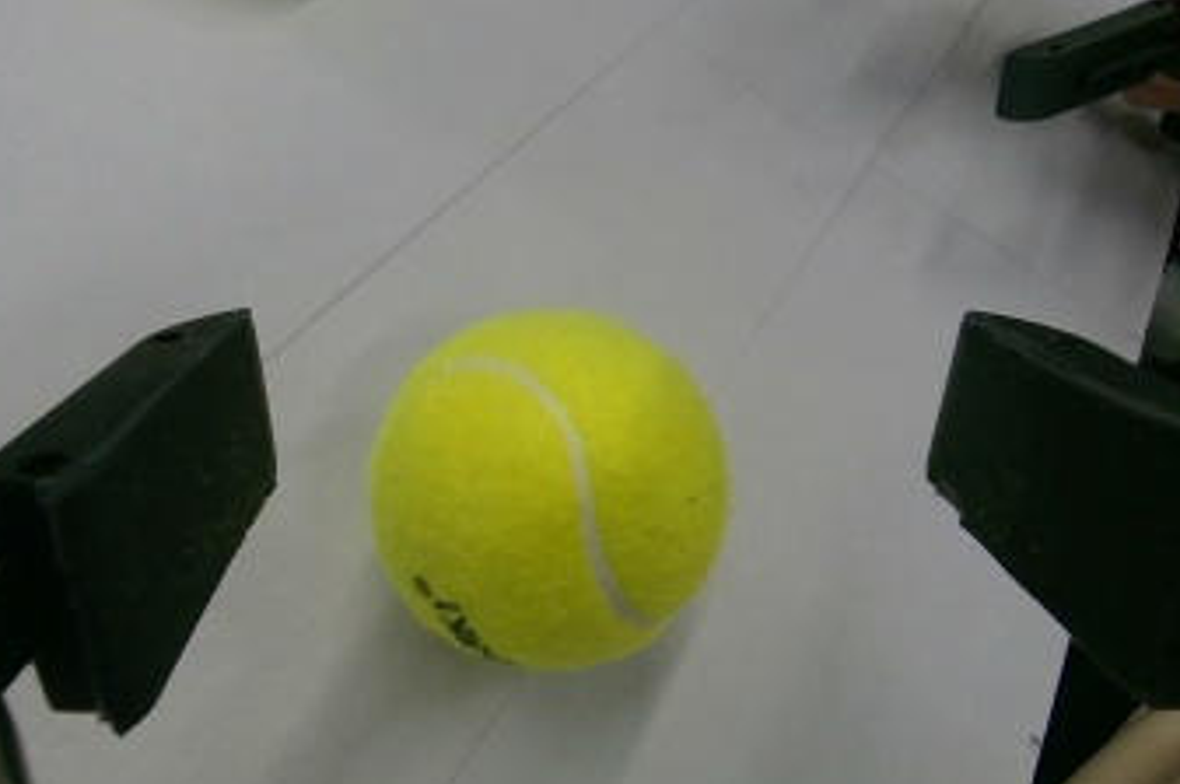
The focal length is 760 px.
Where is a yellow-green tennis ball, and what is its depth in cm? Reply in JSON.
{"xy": [551, 470], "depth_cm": 11.4}
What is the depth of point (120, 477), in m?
0.07
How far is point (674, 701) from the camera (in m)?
0.16
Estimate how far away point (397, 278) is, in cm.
20.0
